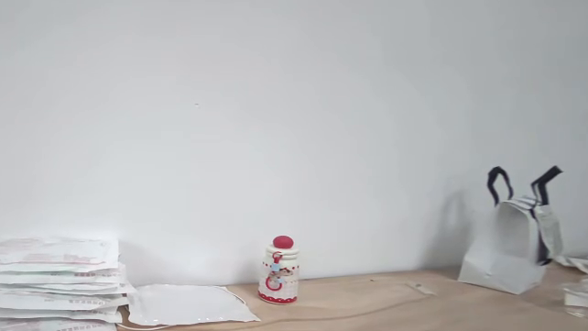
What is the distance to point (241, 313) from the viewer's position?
51.7cm

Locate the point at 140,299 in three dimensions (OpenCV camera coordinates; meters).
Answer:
(-0.267, 0.334, 0.459)

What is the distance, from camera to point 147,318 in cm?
40.0

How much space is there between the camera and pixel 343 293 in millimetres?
703

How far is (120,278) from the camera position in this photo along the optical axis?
406 millimetres

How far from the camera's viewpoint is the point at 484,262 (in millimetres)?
886

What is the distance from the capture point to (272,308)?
0.567 m

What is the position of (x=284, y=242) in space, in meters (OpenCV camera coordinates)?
(-0.008, 0.203, 0.625)

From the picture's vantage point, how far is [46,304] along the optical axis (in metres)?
0.299

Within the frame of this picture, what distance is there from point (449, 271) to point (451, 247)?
0.088 m

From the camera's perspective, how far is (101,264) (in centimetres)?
37.9

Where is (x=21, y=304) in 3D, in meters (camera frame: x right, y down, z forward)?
(-0.376, 0.261, 0.273)

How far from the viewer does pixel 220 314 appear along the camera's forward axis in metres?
0.491
